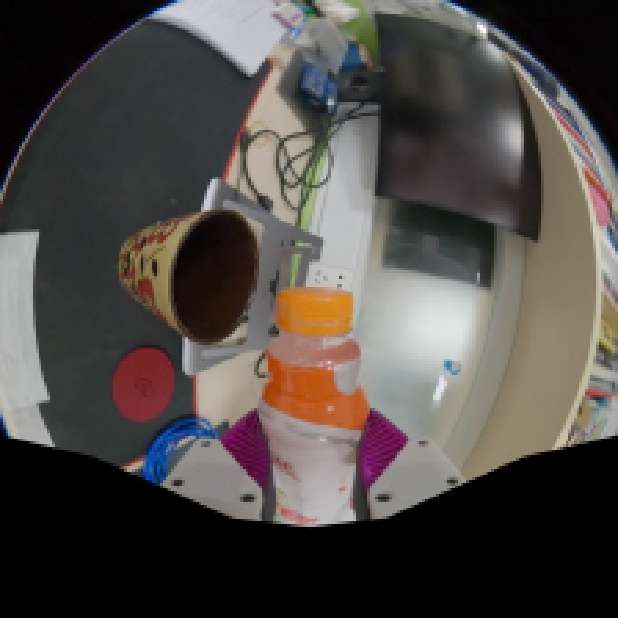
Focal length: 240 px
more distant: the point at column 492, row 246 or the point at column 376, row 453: The point at column 492, row 246.
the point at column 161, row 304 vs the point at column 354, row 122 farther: The point at column 354, row 122.
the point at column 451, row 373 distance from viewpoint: 0.390 m.
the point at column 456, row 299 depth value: 0.388 m.
